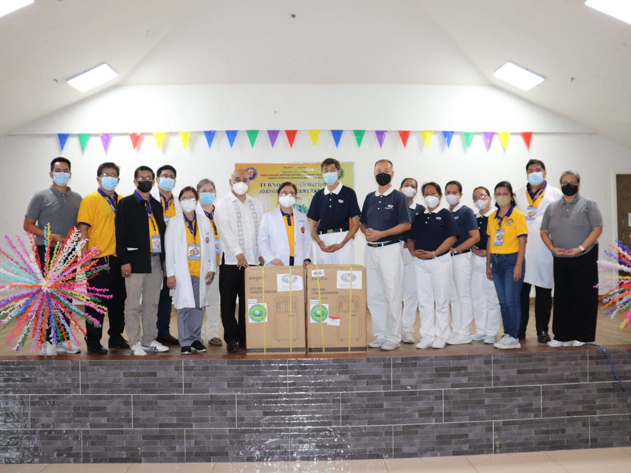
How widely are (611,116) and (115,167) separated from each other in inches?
259

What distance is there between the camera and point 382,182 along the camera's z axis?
3.95 meters

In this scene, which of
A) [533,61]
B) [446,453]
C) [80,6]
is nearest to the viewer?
[446,453]

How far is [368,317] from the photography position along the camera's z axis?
22.1 feet

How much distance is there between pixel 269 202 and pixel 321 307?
165 inches

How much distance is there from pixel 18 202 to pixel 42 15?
134 inches

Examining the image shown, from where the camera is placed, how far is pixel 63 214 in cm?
411

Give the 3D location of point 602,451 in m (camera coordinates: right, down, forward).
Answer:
(1.87, 1.40, 3.28)

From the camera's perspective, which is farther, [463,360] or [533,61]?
[533,61]

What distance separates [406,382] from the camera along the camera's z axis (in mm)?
3278

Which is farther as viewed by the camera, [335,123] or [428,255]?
[335,123]

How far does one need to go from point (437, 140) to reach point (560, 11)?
269 centimetres

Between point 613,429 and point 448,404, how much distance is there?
3.74ft

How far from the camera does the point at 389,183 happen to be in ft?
13.2

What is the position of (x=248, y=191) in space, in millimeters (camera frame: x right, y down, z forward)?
(-984, -665, 7526)

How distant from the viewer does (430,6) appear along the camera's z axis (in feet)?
20.6

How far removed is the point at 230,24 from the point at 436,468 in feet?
18.7

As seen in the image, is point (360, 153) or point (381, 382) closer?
point (381, 382)

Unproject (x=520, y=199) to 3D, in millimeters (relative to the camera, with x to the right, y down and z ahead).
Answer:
(1900, -338, 4662)

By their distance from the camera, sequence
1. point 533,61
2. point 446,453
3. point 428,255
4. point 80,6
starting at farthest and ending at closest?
point 533,61
point 80,6
point 428,255
point 446,453

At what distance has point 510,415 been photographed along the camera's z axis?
3294mm

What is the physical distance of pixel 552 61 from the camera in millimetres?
6293

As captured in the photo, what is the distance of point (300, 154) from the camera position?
24.8ft
